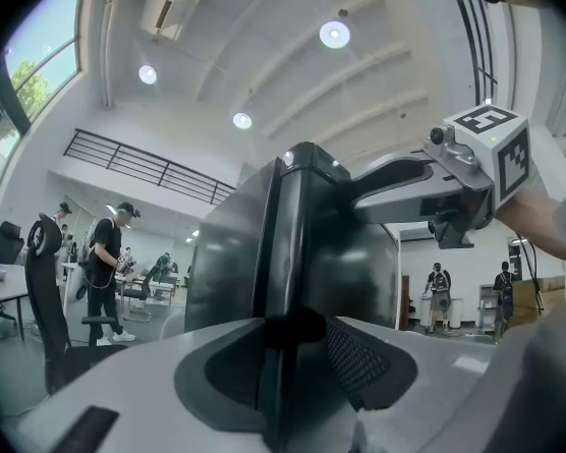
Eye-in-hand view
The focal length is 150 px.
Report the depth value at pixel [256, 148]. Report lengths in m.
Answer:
5.80 m
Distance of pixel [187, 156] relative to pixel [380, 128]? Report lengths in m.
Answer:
6.50 m
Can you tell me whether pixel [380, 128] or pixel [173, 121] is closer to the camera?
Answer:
pixel [173, 121]
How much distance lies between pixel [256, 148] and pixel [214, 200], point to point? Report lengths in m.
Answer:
2.76 m
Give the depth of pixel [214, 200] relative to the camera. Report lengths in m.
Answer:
4.61 m
